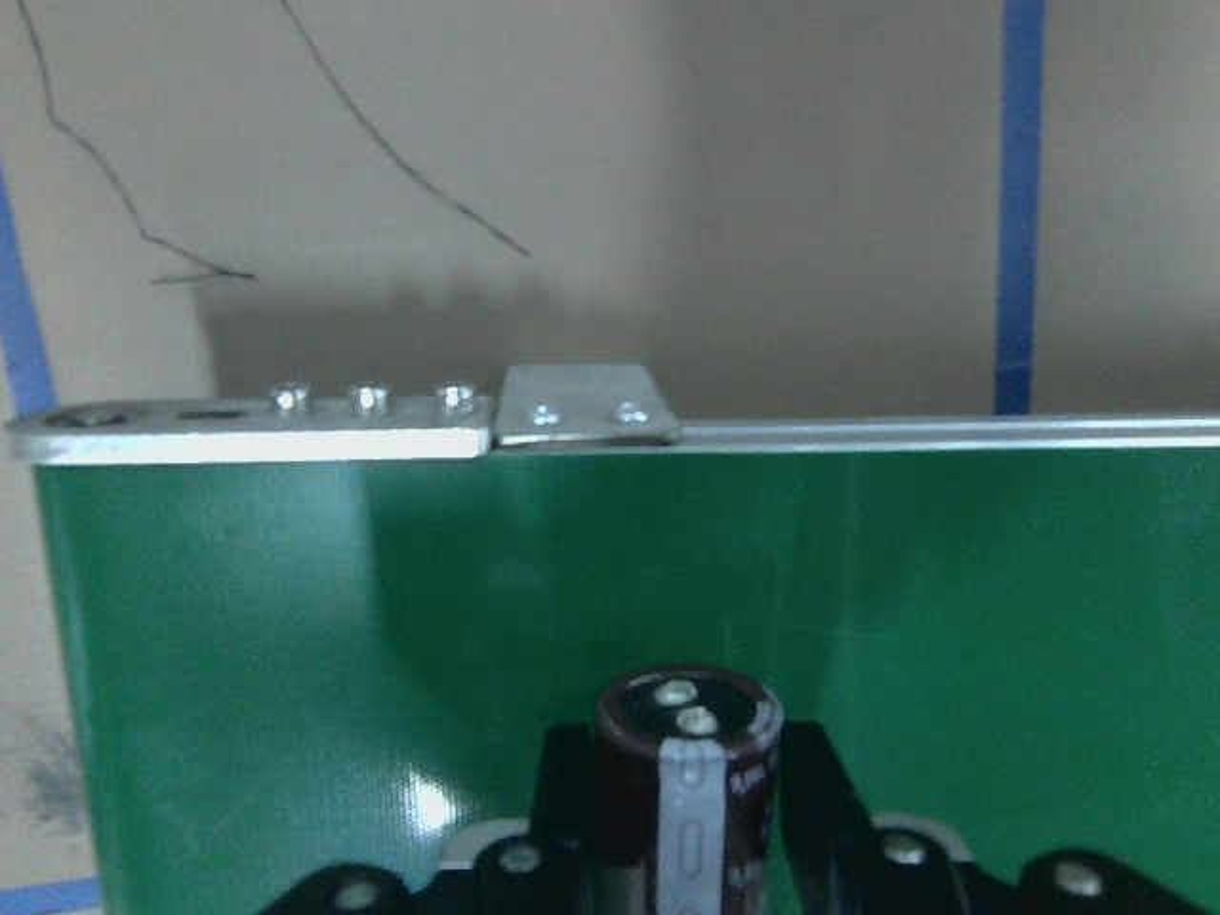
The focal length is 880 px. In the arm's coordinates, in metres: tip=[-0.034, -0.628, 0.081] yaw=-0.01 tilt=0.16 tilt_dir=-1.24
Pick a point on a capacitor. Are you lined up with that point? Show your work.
Capacitor: pixel (671, 732)
Where the gripper would land: (683, 777)
Gap right in the image ≈ -0.004 m
Gap up in the image ≈ 0.022 m
Image right, in the arm's axes = (cos(yaw), sin(yaw)) = (cos(-0.01), sin(-0.01)) = (1.000, -0.010)
Image up, in the arm's axes = (-sin(yaw), cos(yaw)) = (0.010, 1.000)
Move = gap right × image right + gap up × image up = -0.004 × (1.000, -0.010) + 0.022 × (0.010, 1.000) = (-0.004, 0.022) m
New position = tip + move = (-0.034, -0.628) + (-0.004, 0.022) = (-0.038, -0.606) m
Length of the move = √((-0.004)² + 0.022²) = 0.022 m
Lined up (within 0.02 m)? 0.022 ≥ 0.02, so no
